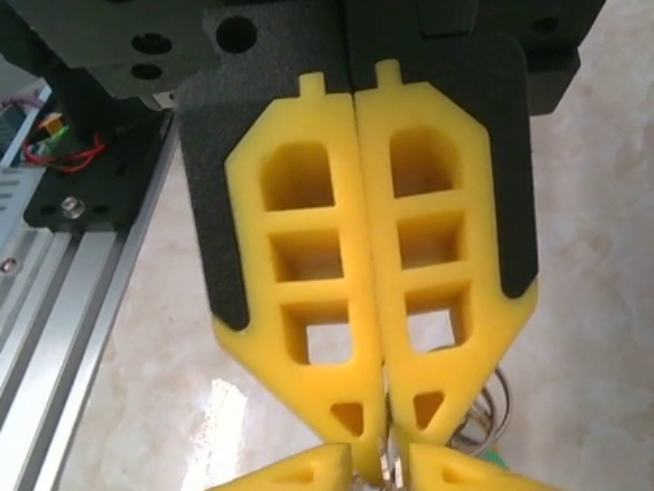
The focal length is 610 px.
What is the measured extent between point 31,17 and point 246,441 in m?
0.230

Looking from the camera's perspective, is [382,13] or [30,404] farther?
[30,404]

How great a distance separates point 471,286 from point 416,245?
1.3 cm

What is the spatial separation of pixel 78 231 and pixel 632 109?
0.355m

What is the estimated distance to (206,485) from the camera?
282 mm

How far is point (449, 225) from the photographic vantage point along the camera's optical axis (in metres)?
0.094

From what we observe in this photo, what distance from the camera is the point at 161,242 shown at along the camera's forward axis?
14.70 inches

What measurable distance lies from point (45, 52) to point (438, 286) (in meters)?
0.331

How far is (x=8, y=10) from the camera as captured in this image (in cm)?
32.8

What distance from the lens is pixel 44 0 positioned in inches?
3.80

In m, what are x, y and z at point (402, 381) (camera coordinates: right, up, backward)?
(0.012, -0.021, -0.094)

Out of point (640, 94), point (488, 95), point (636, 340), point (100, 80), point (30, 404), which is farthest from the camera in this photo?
point (640, 94)

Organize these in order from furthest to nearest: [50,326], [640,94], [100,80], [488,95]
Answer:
[640,94] > [50,326] > [100,80] > [488,95]

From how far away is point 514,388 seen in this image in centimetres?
28.1

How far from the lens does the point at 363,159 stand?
9.0 centimetres

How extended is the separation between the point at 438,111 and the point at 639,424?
0.233 m

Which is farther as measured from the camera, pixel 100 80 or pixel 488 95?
pixel 100 80

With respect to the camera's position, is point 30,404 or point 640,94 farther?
point 640,94

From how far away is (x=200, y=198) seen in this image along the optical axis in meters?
0.092

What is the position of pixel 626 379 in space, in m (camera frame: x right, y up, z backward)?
(0.140, -0.062, -0.274)

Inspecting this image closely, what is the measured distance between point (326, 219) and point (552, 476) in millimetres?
217

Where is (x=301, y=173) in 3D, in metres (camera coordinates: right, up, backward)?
(-0.004, 0.011, -0.099)

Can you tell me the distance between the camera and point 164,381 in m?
0.318
